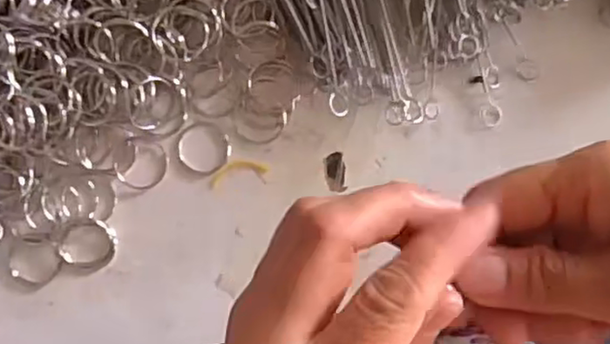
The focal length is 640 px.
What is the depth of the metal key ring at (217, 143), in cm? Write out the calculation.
Edge pixels: (174, 148), (231, 148)
Actual span: about 2.6 cm
Span in pixels = 231 - 174 = 57 px
Distance from the camera = focal length * actual span / span in pixels = 640 * 2.6 / 57 = 29.2 cm
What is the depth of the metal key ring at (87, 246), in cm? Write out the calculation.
Edge pixels: (56, 247), (117, 247)
Actual span: about 2.8 cm
Span in pixels = 117 - 56 = 61 px
Distance from the camera = focal length * actual span / span in pixels = 640 * 2.8 / 61 = 29.4 cm
